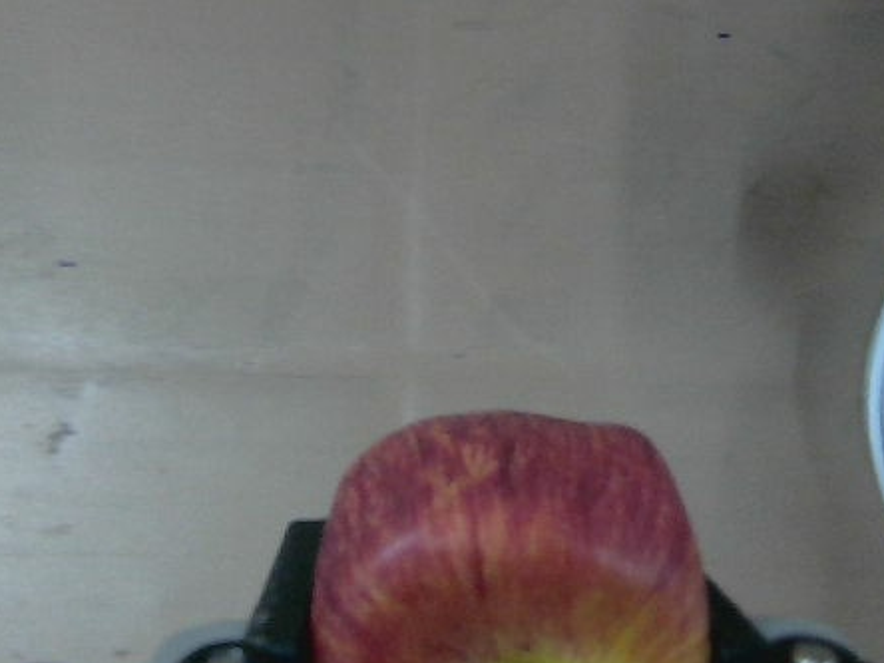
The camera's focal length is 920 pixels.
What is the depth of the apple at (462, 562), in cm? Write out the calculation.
Physical size ≈ 5.0 cm
Endpoints: (317, 562), (699, 562)
Apparent size = 699 − 317 = 382 px
Depth = focal length × physical size ÷ apparent size = 920 × 5.0 ÷ 382 = 12.0 cm
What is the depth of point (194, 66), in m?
0.314
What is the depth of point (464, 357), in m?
0.326
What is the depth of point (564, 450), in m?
0.126
